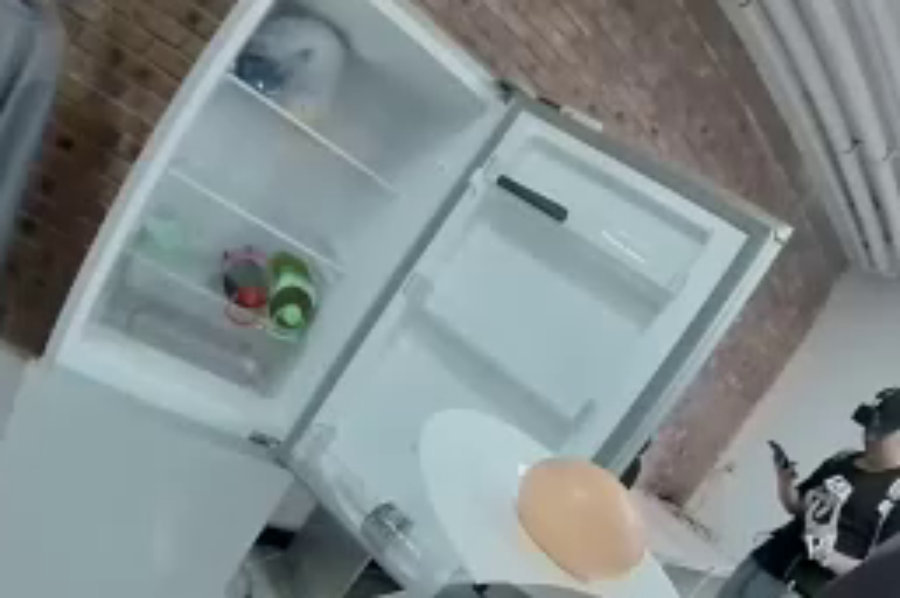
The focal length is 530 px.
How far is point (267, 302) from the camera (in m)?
0.992
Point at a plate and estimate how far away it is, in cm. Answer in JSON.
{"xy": [464, 473], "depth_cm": 20.1}
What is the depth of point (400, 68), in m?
0.990
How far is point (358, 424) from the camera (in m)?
0.889
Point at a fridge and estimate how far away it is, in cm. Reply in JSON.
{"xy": [246, 274], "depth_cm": 95.5}
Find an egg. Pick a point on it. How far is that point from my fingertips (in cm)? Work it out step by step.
Where the fingertips would meet: at (522, 569), depth ≈ 11.0 cm
Egg: at (576, 519), depth ≈ 19.9 cm
Forward = object depth − fingertip depth = 19.9 − 11.0 = 8.9 cm
Right of the fingertips ≈ 2.7 cm
Down from the fingertips ≈ 2.2 cm
Straight-line distance = √(forward² + right² + down²) = √(8.9² + 2.7² + 2.2²) = 9.6 cm
